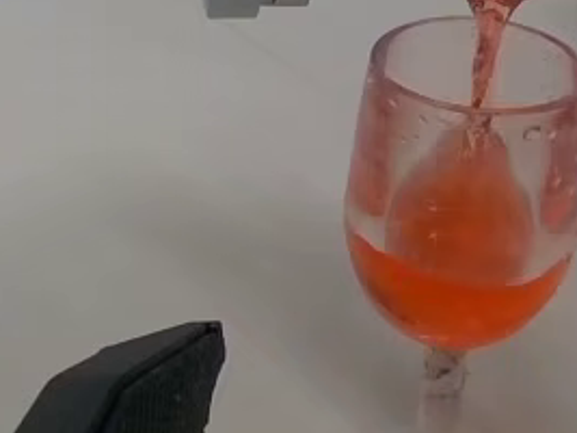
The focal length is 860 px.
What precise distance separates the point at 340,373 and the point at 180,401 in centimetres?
27.4

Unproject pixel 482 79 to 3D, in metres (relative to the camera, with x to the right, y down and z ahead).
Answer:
(0.058, -0.041, 0.249)

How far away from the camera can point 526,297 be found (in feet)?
0.799

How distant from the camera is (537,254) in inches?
9.35

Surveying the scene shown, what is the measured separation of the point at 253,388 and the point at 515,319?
0.140m

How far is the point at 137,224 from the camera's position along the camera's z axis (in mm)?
451

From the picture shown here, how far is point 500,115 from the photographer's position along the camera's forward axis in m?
0.216

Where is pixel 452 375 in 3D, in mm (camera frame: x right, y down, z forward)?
(57, 55, 288)

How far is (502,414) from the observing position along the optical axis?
0.335 meters

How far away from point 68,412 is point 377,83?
0.167m

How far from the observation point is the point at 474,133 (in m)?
0.218

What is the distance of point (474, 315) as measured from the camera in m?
0.242

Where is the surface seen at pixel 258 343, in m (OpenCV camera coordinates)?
(-0.012, 0.056, 0.376)

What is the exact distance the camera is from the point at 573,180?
0.784ft

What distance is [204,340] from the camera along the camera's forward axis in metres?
0.099
